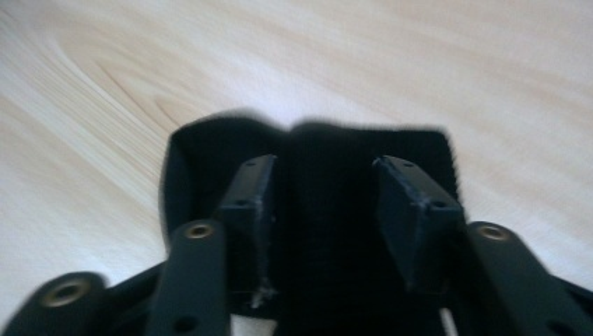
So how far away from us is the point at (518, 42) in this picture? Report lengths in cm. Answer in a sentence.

The distance from the camera to the point at (518, 42) is 17.6 centimeters.

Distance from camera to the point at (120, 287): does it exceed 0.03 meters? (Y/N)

Y

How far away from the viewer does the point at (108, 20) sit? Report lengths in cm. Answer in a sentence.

The point at (108, 20) sits 20.0 centimeters from the camera.

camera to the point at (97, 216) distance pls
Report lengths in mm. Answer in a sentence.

The z-distance from the camera to the point at (97, 216) is 136 millimeters.

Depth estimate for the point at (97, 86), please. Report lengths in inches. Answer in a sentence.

Looking through the camera, the point at (97, 86) is about 6.8 inches away.

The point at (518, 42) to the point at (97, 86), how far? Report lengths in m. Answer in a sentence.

The direct distance between the point at (518, 42) and the point at (97, 86) works out to 0.245 meters.

